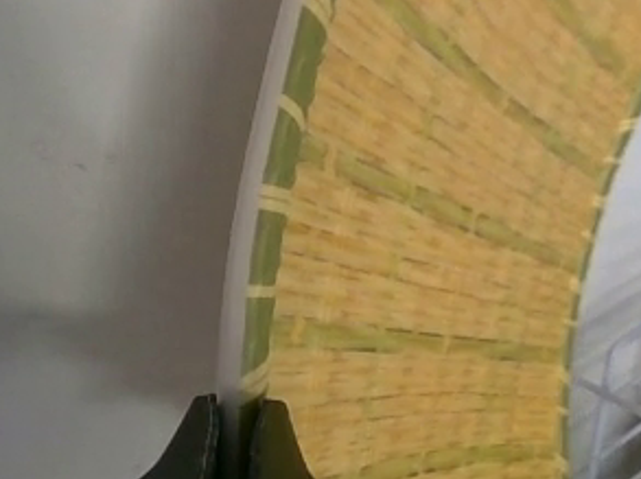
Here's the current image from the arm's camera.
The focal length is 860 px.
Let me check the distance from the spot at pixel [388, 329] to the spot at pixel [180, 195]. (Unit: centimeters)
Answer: About 7.1 centimeters
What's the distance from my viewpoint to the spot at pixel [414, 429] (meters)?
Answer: About 0.254 meters
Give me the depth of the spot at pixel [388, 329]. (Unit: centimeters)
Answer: About 23.5 centimeters
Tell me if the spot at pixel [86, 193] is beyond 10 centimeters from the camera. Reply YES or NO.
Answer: YES
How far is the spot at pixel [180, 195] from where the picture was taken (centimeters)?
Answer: About 19.9 centimeters
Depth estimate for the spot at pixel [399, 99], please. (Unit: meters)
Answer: About 0.217 meters
